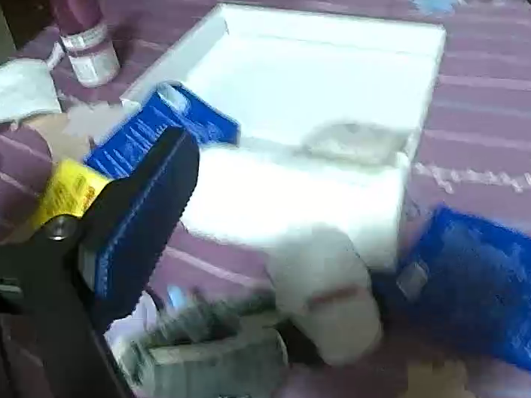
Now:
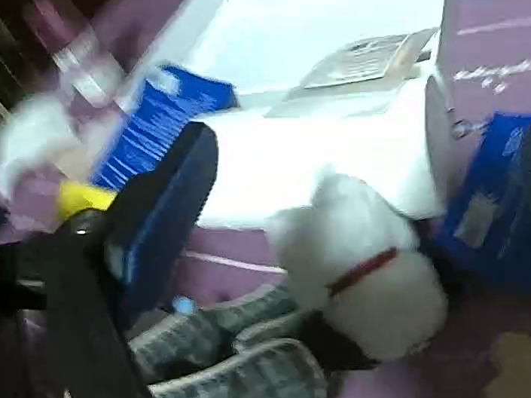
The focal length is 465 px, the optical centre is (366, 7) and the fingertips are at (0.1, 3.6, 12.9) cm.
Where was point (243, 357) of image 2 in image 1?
[238, 336]
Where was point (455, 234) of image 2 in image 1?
[399, 286]
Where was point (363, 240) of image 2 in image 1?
[339, 275]
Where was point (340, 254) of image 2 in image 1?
[321, 280]
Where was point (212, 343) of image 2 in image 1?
[206, 324]
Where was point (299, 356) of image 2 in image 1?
[278, 343]
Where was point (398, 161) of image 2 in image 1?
[372, 226]
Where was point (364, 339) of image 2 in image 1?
[321, 344]
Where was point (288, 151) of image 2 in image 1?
[285, 194]
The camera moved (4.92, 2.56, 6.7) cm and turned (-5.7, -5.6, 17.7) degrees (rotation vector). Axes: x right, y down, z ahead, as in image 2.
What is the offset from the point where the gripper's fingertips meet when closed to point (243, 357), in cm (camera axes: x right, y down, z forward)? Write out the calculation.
Same point in image 1: (238, 336)
Lens distortion: too large to triangulate
Estimated depth: about 11.9 cm
Right of the camera: about -4.1 cm
Down from the camera: about 11.7 cm
Offset = (right, down, depth) - fingertips = (-4.1, 11.7, 11.9) - (0.1, 3.6, 12.9) = (-4.2, 8.1, -1.0) cm
Between the fingers? no
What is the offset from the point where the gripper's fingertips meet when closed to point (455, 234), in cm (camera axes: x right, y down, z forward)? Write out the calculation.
Same point in image 1: (399, 286)
Lens distortion: too large to triangulate
Estimated depth: about 18.7 cm
Right of the camera: about 4.0 cm
Down from the camera: about 10.1 cm
Offset = (right, down, depth) - fingertips = (4.0, 10.1, 18.7) - (0.1, 3.6, 12.9) = (3.9, 6.5, 5.8) cm
Between the fingers? no
